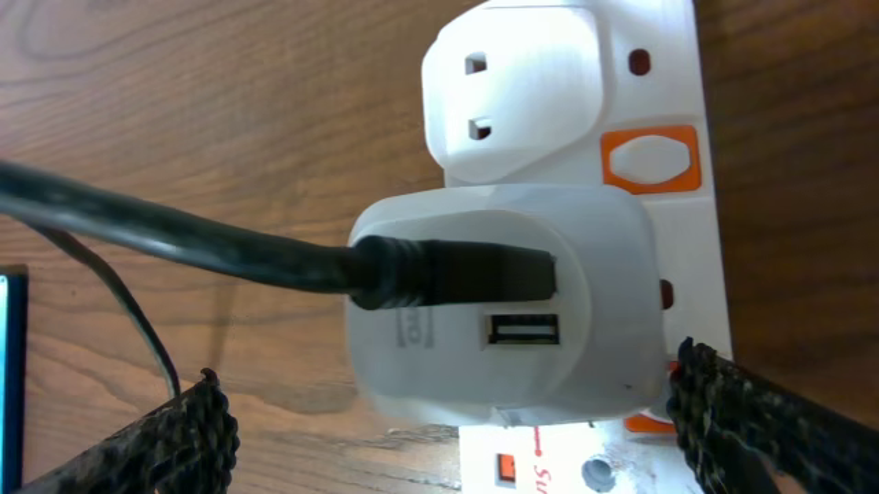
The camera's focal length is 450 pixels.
offset from gripper axis to the white adapter at <554, 361>:
0.021 m right; 0.021 m up
